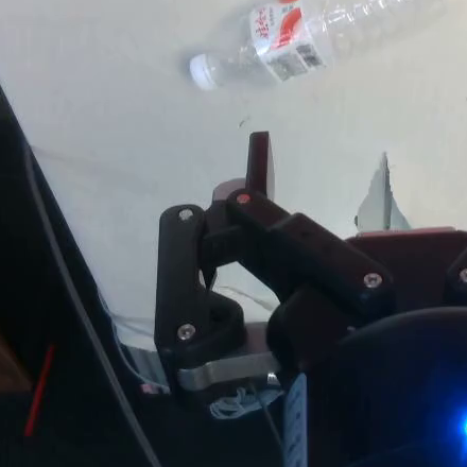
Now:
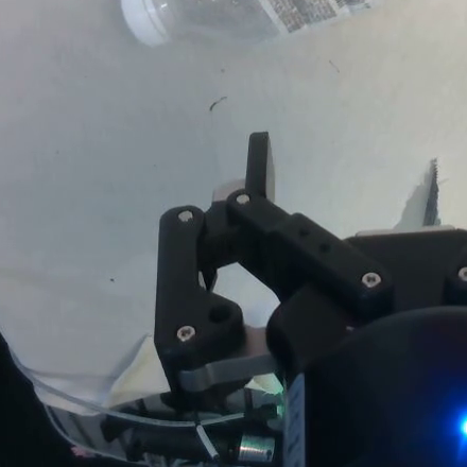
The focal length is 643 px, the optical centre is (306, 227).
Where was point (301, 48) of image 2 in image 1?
[294, 86]
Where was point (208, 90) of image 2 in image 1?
[238, 113]
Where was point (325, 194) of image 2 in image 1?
[316, 178]
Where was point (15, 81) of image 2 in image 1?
[122, 112]
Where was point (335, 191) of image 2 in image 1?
[323, 176]
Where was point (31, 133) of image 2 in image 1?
[129, 144]
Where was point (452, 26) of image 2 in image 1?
[383, 70]
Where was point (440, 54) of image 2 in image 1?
[379, 87]
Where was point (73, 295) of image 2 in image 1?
[149, 255]
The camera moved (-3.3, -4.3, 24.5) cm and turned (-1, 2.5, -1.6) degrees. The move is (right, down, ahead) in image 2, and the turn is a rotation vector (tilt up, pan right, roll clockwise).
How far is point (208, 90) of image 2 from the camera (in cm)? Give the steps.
Same point in image 1: (238, 113)
Lens distortion: small
Corrected for the turn = (238, 113) rotated by (1, -2.5, 1.6) degrees = (213, 98)
Parallax in y = 98 − 90 = 8 px, too small to triangulate
Estimated depth ≈ 40.3 cm
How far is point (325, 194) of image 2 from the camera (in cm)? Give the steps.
Same point in image 1: (316, 178)
Lens distortion: small
Corrected for the turn = (316, 178) rotated by (1, -2.5, 1.6) degrees = (289, 167)
Parallax in x = 289 − 325 = -36 px
Pixels from centre = 289 − 306 = -17 px
Depth = (focal length × move right − pixels from centre × move ahead) ÷ parallax = (643 × (-3.3) − (-17) × 24.5) ÷ (-36) = (-2121.9 − (-416.5)) ÷ (-36) = -1705.4 ÷ (-36) = 47.4 cm
